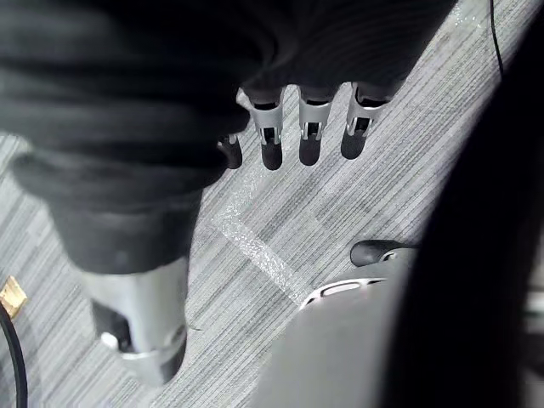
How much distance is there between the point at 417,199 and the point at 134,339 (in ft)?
1.992

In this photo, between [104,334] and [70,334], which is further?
[70,334]

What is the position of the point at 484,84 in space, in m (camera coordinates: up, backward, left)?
(0.268, -0.530, -0.456)

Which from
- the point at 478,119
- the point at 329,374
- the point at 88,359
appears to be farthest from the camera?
the point at 88,359

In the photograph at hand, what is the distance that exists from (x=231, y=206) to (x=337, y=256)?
0.943 ft

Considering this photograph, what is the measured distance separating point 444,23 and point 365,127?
63.5 cm

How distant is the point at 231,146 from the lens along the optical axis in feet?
0.518

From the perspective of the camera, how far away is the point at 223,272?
2.138 ft

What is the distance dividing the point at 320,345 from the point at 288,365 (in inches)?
0.88

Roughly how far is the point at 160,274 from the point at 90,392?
96.1 cm

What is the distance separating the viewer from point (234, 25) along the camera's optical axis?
0.049 m

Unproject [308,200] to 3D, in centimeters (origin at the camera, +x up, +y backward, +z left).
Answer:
(3.1, -61.0, -10.2)

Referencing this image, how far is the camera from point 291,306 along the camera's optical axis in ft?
1.987

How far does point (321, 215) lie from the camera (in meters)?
0.601

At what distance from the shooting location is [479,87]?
1.745ft

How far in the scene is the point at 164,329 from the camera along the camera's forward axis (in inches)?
2.81

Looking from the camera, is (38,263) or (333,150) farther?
(38,263)

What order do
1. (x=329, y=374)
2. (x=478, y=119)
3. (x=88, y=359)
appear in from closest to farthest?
(x=329, y=374)
(x=478, y=119)
(x=88, y=359)

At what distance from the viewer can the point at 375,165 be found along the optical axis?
576mm

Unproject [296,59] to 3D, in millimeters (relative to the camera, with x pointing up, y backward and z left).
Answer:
(40, -68, -8)

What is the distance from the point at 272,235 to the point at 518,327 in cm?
50.7

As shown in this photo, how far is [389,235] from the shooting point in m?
0.563
